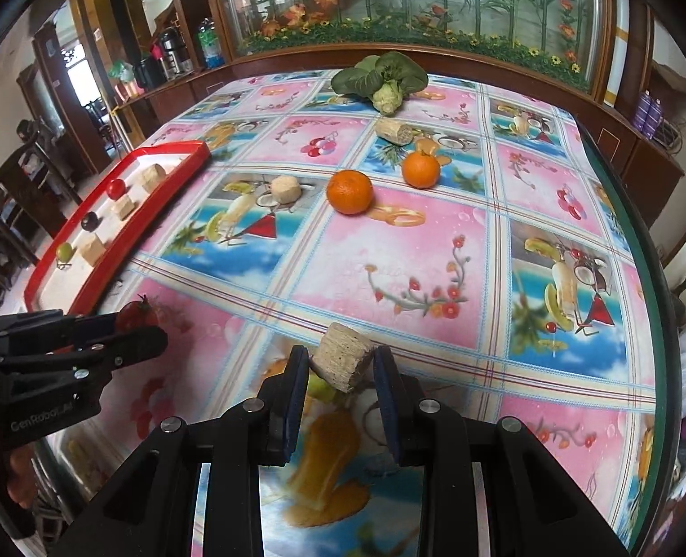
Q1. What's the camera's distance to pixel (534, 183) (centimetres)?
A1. Roughly 22.8 centimetres.

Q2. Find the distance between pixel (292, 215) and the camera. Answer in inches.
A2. Approximately 8.6 inches.

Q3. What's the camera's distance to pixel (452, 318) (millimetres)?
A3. That's 158 millimetres.

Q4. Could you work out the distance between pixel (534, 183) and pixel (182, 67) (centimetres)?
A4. roughly 184.0 centimetres

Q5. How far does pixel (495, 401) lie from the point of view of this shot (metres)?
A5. 0.126 metres.

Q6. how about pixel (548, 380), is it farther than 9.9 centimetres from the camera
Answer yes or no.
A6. Yes.

